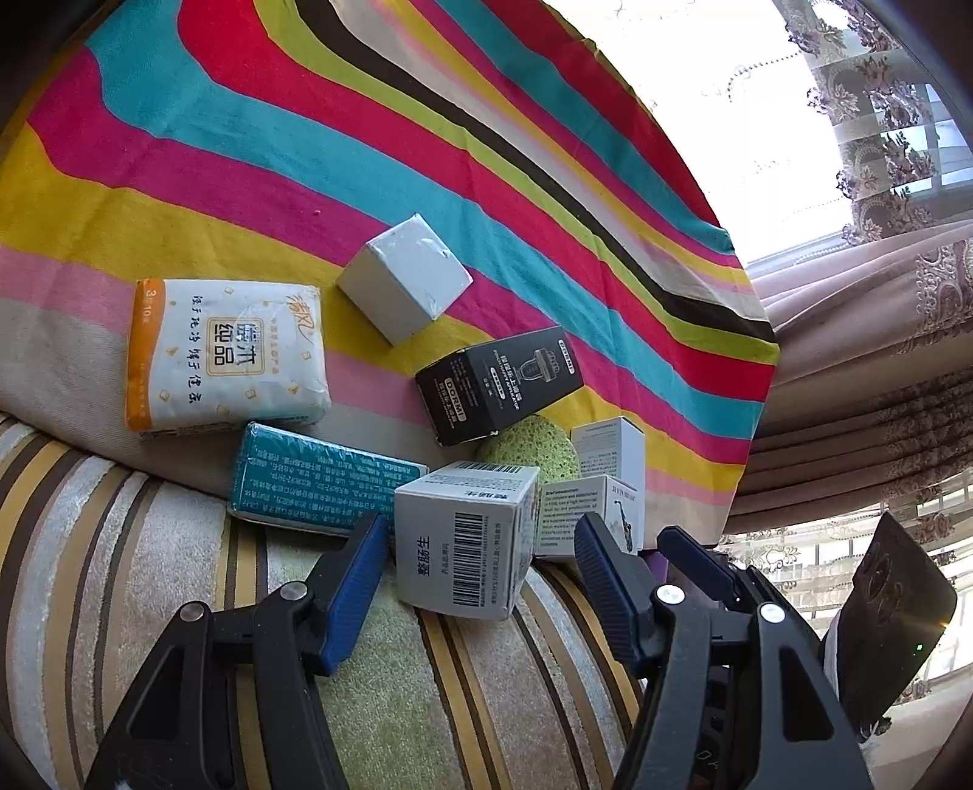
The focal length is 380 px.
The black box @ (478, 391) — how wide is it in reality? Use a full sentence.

From the image, the width of the black box @ (478, 391) is estimated at 3.7 centimeters.

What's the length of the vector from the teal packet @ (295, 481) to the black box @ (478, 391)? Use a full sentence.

The actual distance between the teal packet @ (295, 481) and the black box @ (478, 391) is close to 8.1 centimeters.

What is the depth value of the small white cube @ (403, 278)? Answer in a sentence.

The camera's distance to the small white cube @ (403, 278) comes out to 14.6 centimeters.

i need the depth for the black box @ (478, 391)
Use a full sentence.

The camera sees the black box @ (478, 391) at a depth of 15.5 centimeters.

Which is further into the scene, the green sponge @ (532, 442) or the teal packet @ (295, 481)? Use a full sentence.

Checking the green sponge @ (532, 442) against the teal packet @ (295, 481), the farther from the camera turns out to be the green sponge.

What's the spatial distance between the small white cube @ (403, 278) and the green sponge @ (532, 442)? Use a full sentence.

The small white cube @ (403, 278) and the green sponge @ (532, 442) are 11.1 centimeters apart.

